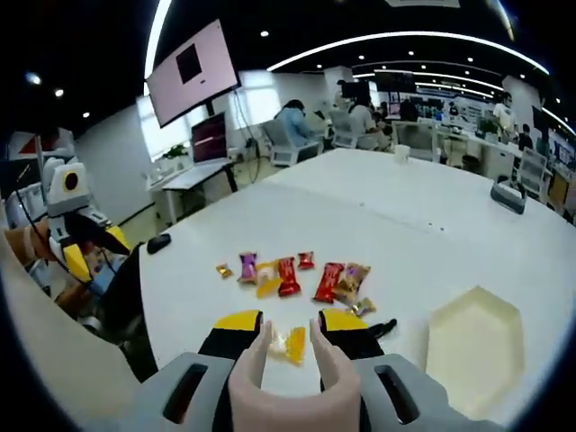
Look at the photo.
Question: Estimate the camera's range to the surface at (353, 128). (in inches) Tell me briefly.
Answer: About 78.8 inches.

Question: What is the distance between the camera and the surface at (277, 187)? (in inches) Tell me briefly.
Answer: About 28.1 inches from the camera.

Question: Which is nearer to us in this shot, the surface at (336, 228) or the surface at (191, 364)? Tell me briefly.
Answer: The surface at (191, 364), it seems.

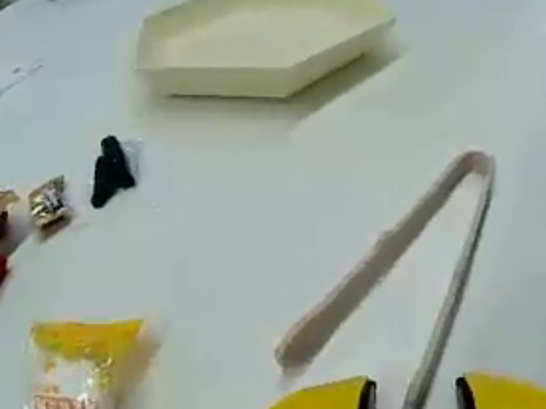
Question: Estimate the camera's range to the surface at (331, 6). (in inches) Tell me briefly.
Answer: About 14.3 inches.

Question: What is the distance between the camera and the surface at (327, 273)? (in inches) Tell me briefly.
Answer: About 6.6 inches from the camera.

Question: Which is nearer to us in this shot, the surface at (70, 139) or the surface at (86, 80)? Tell me briefly.
Answer: The surface at (70, 139), it seems.

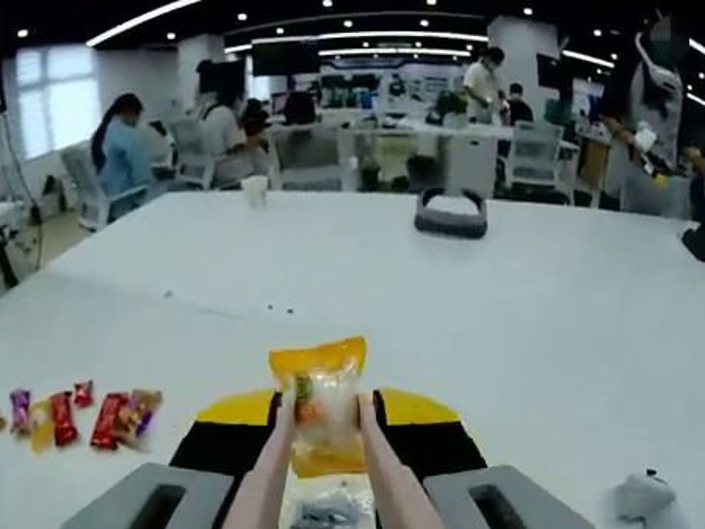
Question: Estimate the camera's range to the surface at (207, 161). (in inches) Tell me briefly.
Answer: About 83.9 inches.

Question: What is the distance between the camera and the surface at (406, 332)? (in inches) Tell me briefly.
Answer: About 17.5 inches from the camera.

Question: Which is nearer to us in this shot, the surface at (520, 28) or the surface at (201, 74)? Tell me briefly.
Answer: The surface at (201, 74), it seems.

